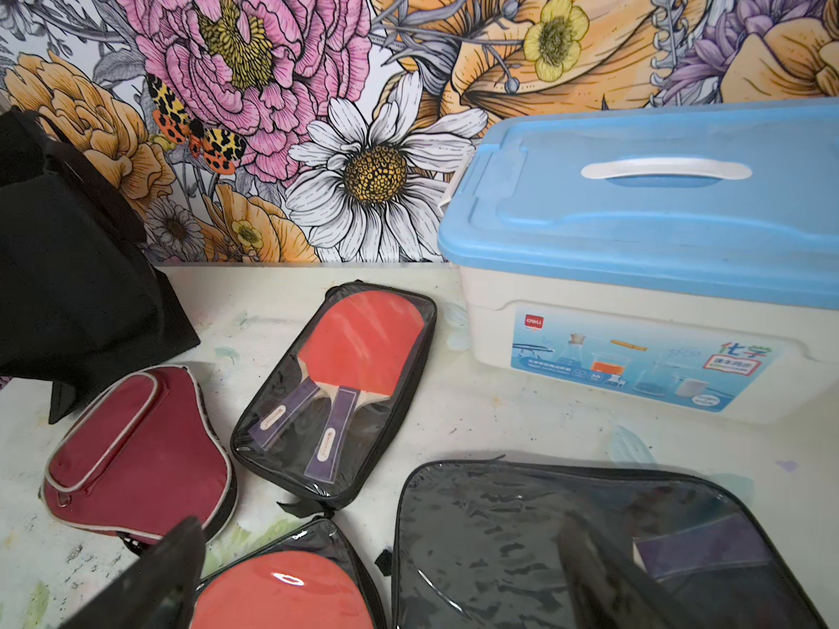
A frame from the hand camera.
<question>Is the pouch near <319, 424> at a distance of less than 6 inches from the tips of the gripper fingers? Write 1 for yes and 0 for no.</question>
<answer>0</answer>
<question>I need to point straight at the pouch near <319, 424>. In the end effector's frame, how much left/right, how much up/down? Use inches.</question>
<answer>In the gripper's own frame, pointing the fingers straight at the pouch near <319, 424> calls for a shift of 2.7 inches to the left and 7.0 inches down.</answer>
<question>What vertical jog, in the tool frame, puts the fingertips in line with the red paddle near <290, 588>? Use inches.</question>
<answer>The up/down move of the end effector in its own frame that lines it up with the red paddle near <290, 588> is 9.0 inches down.</answer>
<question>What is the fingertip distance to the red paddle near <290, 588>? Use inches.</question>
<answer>Something like 10.5 inches.</answer>
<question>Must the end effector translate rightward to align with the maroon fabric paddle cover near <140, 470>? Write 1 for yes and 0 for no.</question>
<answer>0</answer>
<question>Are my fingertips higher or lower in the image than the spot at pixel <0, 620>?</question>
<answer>In the image, the fingertips appear higher than the spot at pixel <0, 620>.</answer>
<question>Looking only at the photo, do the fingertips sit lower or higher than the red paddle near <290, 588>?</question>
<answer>The fingertips are higher in the photo.</answer>
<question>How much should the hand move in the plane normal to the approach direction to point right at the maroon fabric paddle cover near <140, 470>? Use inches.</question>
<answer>To center the maroon fabric paddle cover near <140, 470> on the tool axis, the gripper moves 10.4 inches to the left and 8.4 inches down.</answer>
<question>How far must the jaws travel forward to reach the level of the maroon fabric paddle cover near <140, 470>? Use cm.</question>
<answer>The maroon fabric paddle cover near <140, 470> is 21.6 centimetres ahead.</answer>
